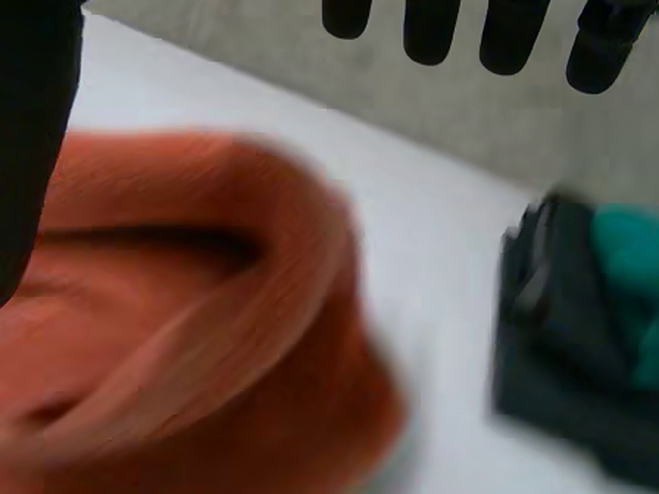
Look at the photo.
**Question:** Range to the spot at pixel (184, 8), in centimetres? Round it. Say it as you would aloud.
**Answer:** Seventy-one centimetres

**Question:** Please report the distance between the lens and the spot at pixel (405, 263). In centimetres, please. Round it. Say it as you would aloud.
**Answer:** Forty-two centimetres

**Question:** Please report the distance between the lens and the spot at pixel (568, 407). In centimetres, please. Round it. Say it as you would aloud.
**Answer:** Twenty-nine centimetres

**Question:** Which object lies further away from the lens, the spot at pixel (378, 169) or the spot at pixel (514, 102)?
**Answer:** The spot at pixel (514, 102)

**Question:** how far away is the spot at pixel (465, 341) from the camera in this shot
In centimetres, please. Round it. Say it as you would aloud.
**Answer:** Thirty-six centimetres

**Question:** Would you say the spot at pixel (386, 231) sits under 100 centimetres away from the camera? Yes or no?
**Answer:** Yes

